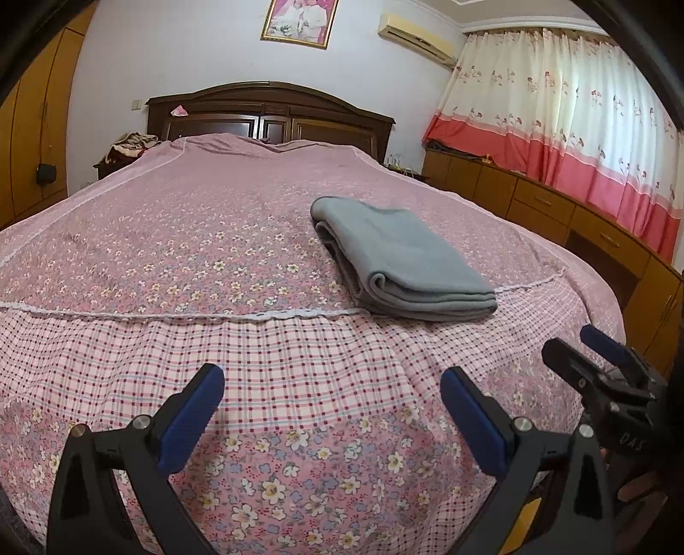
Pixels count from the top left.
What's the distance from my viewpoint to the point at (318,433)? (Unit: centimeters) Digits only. 12.3
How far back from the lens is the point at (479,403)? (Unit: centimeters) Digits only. 7.9
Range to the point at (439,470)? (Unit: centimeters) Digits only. 10.7
